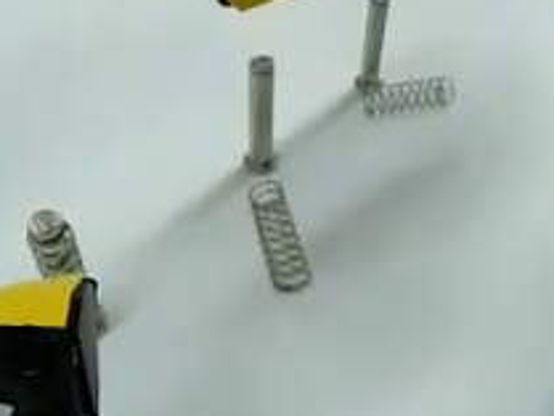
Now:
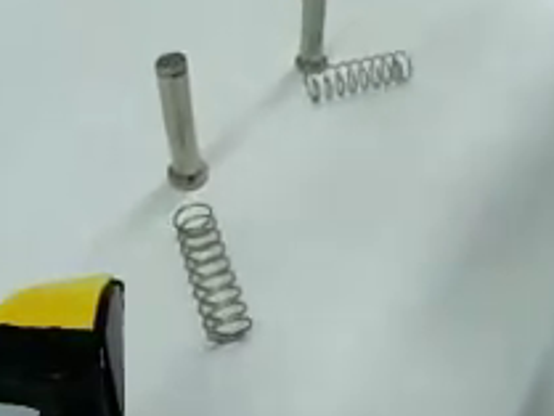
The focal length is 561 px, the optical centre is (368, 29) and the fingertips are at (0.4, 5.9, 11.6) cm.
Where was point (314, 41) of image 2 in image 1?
[372, 64]
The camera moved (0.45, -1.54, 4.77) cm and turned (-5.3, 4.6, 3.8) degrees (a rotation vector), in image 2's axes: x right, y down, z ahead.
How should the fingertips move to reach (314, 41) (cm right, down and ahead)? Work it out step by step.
Same point in image 1: (372, 64)
Lens distortion: small
Without the rotation = (372, 64) rotated by (5.3, -4.6, -3.8) degrees = (328, 13)
Shift in y = 13 - 41 = -28 px
Pixels from centre = 13 - 29 = -16 px
Depth = (focal length * move down - pixels from centre * move ahead) / shift = (561 * (-1.54) - (-16) * 4.77) / (-28) = (-863.94 - (-76.32)) / (-28) = -787.62 / (-28) = 28.1 cm
Right of the camera = (x - centre x) * depth / focal length = (314 - 368) * 28.1 / 561 = -2.7 cm
Down from the camera = (y - centre y) * depth / focal length = (41 - 29) * 28.1 / 561 = 0.6 cm
Offset = (right, down, depth) - fingertips = (-2.7, 0.6, 28.1) - (0.4, 5.9, 11.6) = (-3.1, -5.3, 16.5) cm
Would closing now pinch that exact spot? no
